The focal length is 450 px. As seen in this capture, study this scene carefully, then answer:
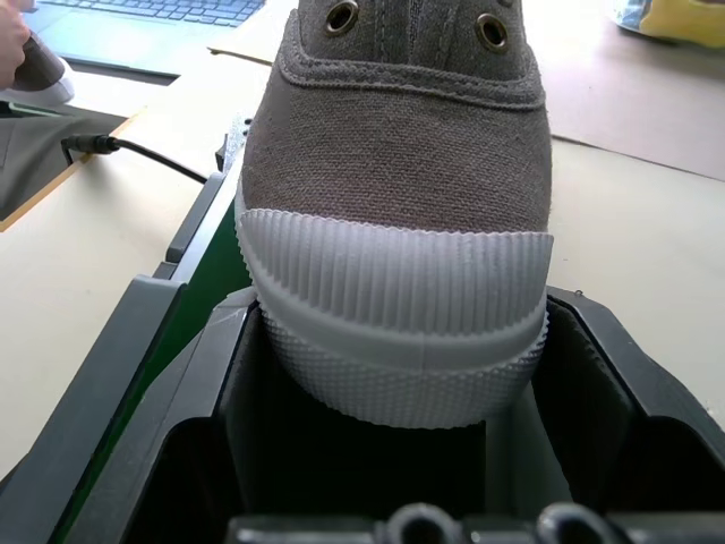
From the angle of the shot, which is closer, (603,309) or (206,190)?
(603,309)

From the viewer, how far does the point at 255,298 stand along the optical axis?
8.5cm

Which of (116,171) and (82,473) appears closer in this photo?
(82,473)

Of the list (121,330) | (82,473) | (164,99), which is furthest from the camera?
(164,99)

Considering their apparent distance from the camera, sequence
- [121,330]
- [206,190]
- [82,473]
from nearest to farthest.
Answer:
[82,473] → [121,330] → [206,190]

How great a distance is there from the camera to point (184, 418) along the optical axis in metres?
0.059

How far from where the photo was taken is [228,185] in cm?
14.3

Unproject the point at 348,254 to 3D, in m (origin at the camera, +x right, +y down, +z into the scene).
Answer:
(-0.002, -0.003, 0.065)

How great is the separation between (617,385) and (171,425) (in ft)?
0.203

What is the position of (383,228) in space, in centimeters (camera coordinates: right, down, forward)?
(0.3, -0.7, 6.6)

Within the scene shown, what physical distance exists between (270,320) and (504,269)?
3.9cm

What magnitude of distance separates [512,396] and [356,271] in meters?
0.035

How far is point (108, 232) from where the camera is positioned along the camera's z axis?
21.0 centimetres

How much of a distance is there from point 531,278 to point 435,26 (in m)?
0.044

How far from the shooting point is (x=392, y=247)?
64mm

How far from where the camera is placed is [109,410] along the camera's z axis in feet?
0.303

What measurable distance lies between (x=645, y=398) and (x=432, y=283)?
0.033 meters

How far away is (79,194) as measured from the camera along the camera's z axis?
226 mm

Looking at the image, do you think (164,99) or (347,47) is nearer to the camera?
(347,47)

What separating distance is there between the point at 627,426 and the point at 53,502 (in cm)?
9.6

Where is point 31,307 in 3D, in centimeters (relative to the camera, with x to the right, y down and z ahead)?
(-13.6, 1.4, 18.2)

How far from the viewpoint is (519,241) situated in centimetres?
6.7

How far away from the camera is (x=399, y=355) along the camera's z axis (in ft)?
0.213
